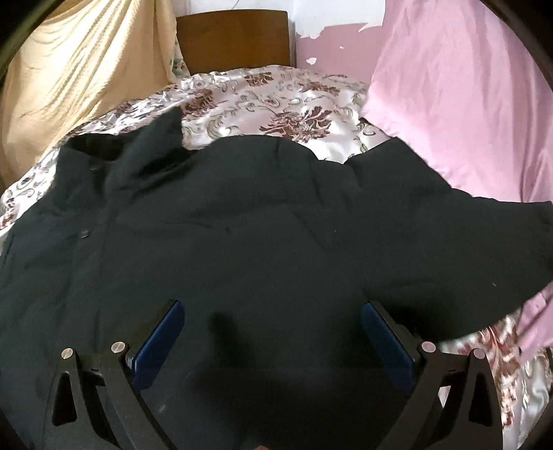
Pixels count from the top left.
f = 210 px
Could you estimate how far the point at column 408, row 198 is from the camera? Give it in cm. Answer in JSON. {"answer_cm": 16.7}
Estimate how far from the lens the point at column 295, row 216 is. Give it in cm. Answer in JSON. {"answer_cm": 17.5}
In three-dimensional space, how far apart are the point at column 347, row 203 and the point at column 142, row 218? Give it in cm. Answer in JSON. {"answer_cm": 19.7}
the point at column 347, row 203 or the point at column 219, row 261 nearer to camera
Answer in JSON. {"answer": "point at column 219, row 261"}
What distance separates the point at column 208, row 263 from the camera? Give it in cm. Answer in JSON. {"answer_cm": 15.1}
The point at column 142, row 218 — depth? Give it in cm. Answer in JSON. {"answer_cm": 18.3}
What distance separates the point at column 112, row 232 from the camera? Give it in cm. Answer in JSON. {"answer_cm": 17.3}
